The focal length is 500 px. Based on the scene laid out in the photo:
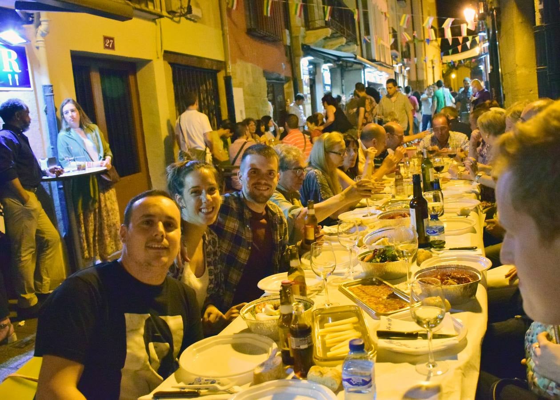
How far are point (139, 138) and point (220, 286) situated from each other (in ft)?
16.8

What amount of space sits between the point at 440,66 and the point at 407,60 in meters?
12.9

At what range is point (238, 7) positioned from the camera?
32.3 feet

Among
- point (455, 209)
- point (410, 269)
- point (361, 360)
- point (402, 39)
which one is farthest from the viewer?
point (402, 39)

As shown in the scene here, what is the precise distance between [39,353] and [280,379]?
78cm

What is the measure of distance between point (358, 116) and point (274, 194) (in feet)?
23.1

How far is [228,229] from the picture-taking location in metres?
2.84

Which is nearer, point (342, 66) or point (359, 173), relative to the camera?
point (359, 173)

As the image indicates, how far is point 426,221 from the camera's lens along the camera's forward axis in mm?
2904

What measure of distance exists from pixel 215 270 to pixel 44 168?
325 cm

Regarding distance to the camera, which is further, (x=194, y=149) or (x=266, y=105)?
(x=266, y=105)

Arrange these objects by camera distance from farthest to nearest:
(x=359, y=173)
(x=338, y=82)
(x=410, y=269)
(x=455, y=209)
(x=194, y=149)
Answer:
1. (x=338, y=82)
2. (x=194, y=149)
3. (x=359, y=173)
4. (x=455, y=209)
5. (x=410, y=269)

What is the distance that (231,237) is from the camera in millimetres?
2844

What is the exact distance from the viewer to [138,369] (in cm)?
179

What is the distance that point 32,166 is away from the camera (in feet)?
15.2

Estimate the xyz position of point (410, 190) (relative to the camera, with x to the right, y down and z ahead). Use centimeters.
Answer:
(121, -8, 464)

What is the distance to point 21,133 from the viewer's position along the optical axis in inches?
184

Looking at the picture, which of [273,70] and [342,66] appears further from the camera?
[342,66]

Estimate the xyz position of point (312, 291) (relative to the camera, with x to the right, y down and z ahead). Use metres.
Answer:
(0.15, 0.42, 2.28)

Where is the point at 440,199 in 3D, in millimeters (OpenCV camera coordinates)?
(1114, -2, 3469)

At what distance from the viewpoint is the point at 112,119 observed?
266 inches

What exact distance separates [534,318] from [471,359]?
0.46 meters

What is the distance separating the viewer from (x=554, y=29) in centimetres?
504
